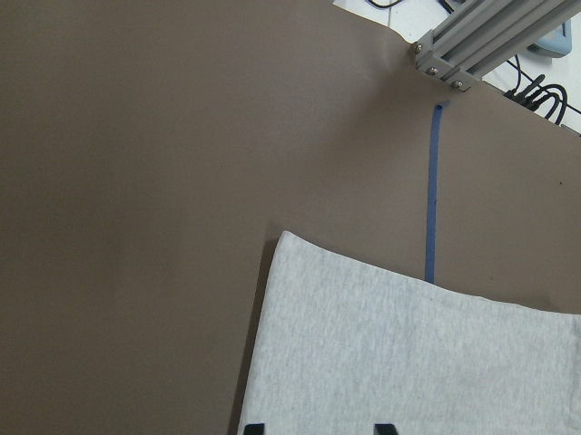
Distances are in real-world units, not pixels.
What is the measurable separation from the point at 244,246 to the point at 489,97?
0.335 meters

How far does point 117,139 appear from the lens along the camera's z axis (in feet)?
0.902

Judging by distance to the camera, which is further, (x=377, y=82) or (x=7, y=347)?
(x=377, y=82)

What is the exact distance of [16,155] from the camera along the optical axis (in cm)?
24.7

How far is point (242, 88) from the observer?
326 millimetres

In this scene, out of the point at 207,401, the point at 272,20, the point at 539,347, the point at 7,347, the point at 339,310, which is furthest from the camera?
the point at 539,347

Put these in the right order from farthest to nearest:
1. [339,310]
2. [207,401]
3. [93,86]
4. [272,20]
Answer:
[272,20]
[339,310]
[93,86]
[207,401]

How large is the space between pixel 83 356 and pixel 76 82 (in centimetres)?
17.1

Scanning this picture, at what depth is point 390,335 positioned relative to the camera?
0.323 metres

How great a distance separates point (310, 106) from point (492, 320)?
0.802 ft

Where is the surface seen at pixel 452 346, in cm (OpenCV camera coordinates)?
(13.2, 10.4, 34.6)

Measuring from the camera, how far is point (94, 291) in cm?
24.6

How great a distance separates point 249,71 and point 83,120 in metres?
0.130

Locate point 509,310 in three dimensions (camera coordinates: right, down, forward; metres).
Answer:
(0.199, 0.082, 0.383)

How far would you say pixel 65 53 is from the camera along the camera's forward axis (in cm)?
27.5

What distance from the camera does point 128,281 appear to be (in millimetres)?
255

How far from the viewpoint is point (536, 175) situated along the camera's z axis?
0.459 metres

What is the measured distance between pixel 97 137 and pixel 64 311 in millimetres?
110

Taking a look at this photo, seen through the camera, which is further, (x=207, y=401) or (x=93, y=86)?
(x=93, y=86)

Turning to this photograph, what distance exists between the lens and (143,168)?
0.910 feet

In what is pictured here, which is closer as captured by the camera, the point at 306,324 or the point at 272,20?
the point at 306,324

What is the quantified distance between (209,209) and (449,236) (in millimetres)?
219

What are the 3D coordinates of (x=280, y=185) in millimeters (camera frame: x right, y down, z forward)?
(-8, -26, 318)
